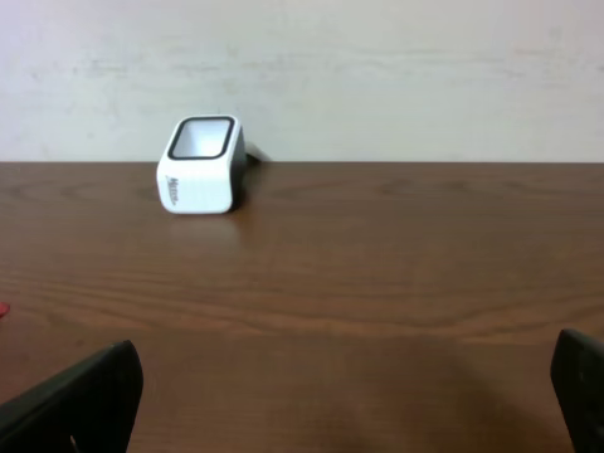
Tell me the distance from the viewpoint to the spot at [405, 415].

Roughly 254 millimeters from the viewpoint.

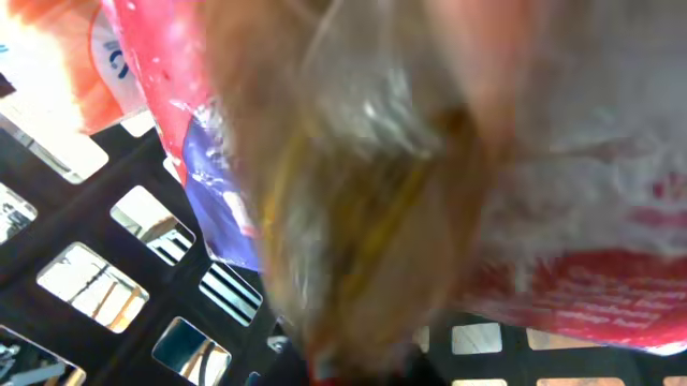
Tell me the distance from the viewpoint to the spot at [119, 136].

Roughly 103 millimeters from the viewpoint.

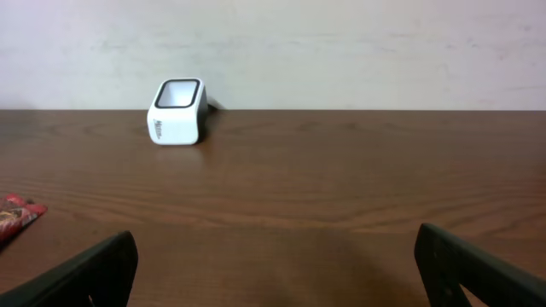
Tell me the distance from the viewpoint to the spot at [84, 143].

Roughly 511 millimeters from the viewpoint.

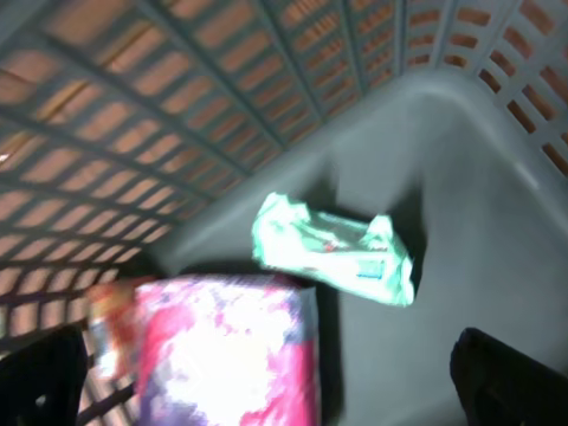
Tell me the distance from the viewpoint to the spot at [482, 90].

Roughly 278 millimeters from the viewpoint.

